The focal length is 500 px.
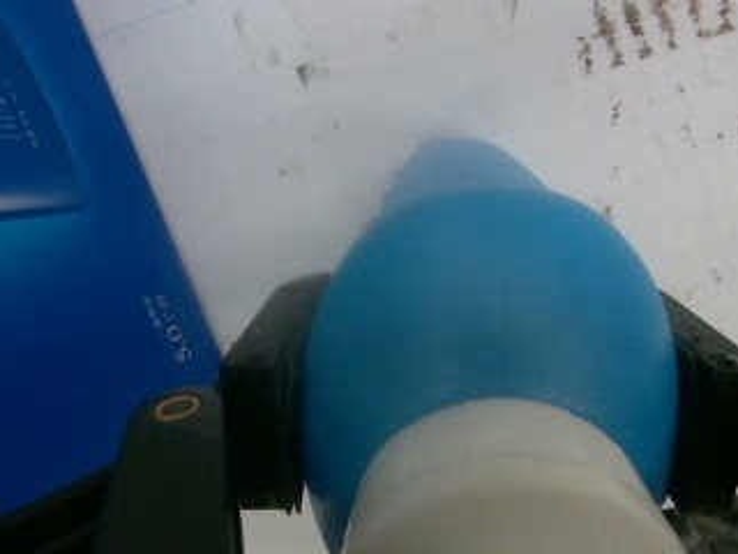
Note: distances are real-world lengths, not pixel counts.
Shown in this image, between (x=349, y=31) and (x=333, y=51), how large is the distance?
1.1cm

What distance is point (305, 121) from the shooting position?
22.0 cm

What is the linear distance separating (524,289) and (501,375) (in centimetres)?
1.2

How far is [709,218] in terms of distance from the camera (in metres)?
0.208

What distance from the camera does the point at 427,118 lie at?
0.699 feet

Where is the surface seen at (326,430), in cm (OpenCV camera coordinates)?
(-0.6, 2.3, 7.4)

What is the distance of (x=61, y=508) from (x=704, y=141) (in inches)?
9.50

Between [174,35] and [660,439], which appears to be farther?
[174,35]

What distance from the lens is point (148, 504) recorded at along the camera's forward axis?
0.056 meters

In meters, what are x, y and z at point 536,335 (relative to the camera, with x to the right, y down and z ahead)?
(0.023, 0.008, 0.067)

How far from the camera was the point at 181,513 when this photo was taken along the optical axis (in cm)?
5.5

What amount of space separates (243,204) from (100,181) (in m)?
0.056

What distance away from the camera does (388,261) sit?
0.242ft

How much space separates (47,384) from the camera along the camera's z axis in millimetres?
164

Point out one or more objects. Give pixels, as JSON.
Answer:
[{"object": "white cap", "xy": [513, 485]}]

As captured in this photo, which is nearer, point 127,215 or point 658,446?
point 658,446

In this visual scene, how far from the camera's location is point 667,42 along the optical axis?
0.192m

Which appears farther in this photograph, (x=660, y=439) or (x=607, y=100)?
(x=607, y=100)
